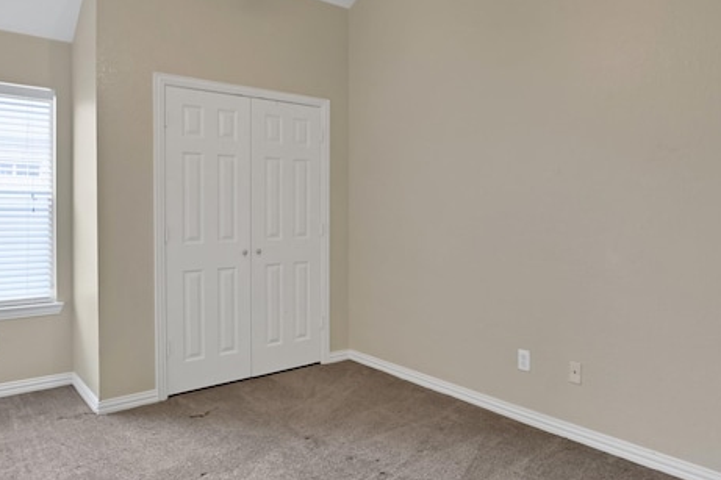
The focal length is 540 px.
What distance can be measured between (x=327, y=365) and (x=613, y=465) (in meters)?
2.14

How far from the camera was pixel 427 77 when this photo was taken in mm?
3575

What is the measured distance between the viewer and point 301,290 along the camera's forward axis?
4065 mm

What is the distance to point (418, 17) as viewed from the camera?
3.62m

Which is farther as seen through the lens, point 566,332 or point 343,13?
point 343,13

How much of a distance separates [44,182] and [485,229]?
2968 millimetres

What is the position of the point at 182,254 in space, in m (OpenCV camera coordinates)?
(-1.16, 0.09, 3.47)

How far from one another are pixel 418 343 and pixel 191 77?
234cm

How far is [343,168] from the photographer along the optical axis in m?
4.21

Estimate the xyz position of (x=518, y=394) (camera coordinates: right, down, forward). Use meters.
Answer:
(0.91, 0.89, 3.13)

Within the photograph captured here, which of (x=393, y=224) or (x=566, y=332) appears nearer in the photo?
(x=566, y=332)

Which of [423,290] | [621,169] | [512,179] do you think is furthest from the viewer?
[423,290]

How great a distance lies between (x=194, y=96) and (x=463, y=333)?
2.32 m

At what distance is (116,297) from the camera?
324cm

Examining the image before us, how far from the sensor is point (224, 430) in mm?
2986

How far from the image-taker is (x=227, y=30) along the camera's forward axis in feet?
11.7

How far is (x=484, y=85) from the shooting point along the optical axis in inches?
127

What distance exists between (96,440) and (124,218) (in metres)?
1.25

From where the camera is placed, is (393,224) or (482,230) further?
(393,224)

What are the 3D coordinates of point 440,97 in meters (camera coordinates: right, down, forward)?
(0.52, -0.94, 3.50)

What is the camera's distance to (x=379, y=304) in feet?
13.3

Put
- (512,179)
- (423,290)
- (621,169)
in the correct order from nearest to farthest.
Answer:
(621,169), (512,179), (423,290)

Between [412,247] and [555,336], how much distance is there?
1181 millimetres
